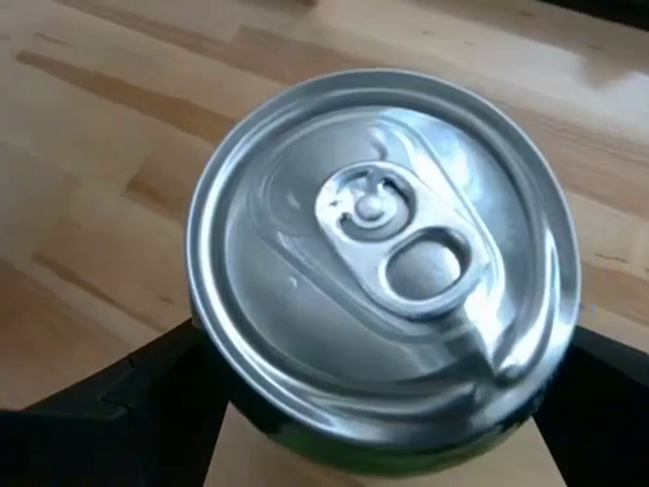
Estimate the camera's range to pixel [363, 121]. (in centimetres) 8.5 cm.
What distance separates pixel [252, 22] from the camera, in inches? 9.6 in.
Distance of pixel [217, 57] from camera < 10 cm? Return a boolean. False
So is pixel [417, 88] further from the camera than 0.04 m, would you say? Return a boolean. True
